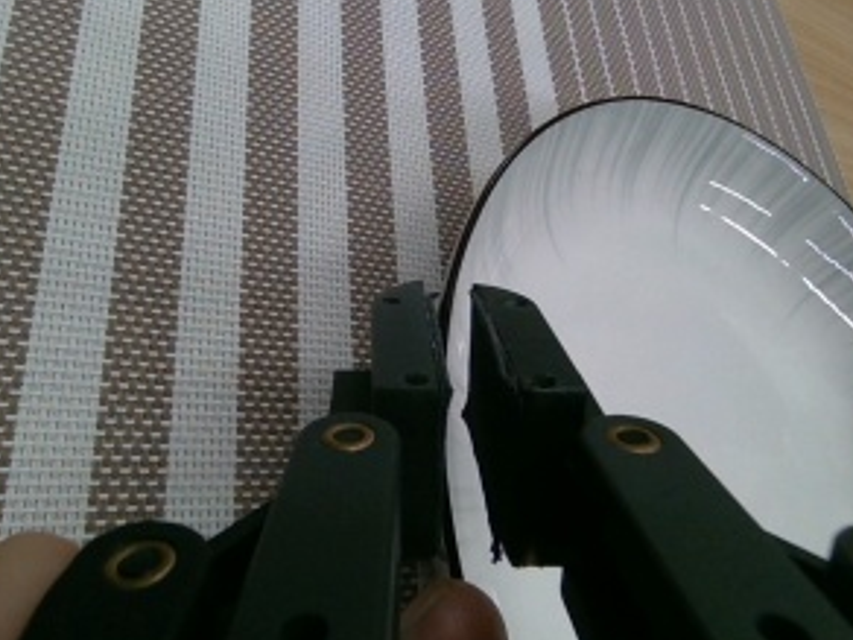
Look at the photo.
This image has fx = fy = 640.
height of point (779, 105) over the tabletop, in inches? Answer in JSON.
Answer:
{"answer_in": 0.0}
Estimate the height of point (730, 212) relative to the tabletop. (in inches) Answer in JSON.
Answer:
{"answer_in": 0.7}
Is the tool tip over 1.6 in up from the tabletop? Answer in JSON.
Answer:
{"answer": false}
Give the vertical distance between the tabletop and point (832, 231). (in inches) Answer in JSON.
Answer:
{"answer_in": 1.1}
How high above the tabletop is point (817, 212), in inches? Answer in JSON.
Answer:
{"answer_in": 1.1}
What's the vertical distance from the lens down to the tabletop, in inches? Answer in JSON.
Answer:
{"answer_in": 4.4}
